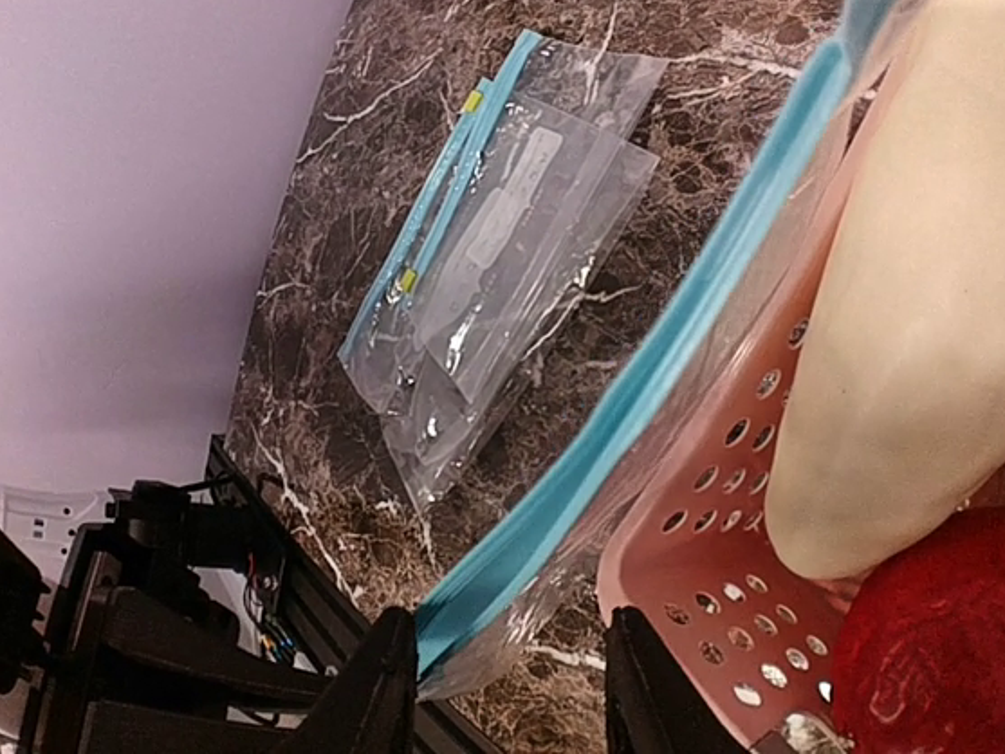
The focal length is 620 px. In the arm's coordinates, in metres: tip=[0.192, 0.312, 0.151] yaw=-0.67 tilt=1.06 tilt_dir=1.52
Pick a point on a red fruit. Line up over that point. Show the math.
Red fruit: pixel (969, 646)
Going straight down, the gripper lands at: (800, 570)
Gap right in the picture ~ 0.063 m
Gap up in the picture ~ -0.014 m
Picture right, in the arm's axes = (cos(yaw), sin(yaw)) = (cos(-0.67), sin(-0.67)) = (0.784, -0.621)
Picture up, in the arm's axes = (-sin(yaw), cos(yaw)) = (0.621, 0.784)
Move = gap right * picture right + gap up * picture up = 0.063 * (0.784, -0.621) + (-0.014) * (0.621, 0.784) = (0.041, -0.050) m
New position = tip + move = (0.192, 0.312) + (0.041, -0.050) = (0.233, 0.262) m
Distance to move = sqrt(0.041**2 + (-0.050)**2) = 0.065 m
Lined up before moving (within 0.02 m)? 0.065 >= 0.02, so no
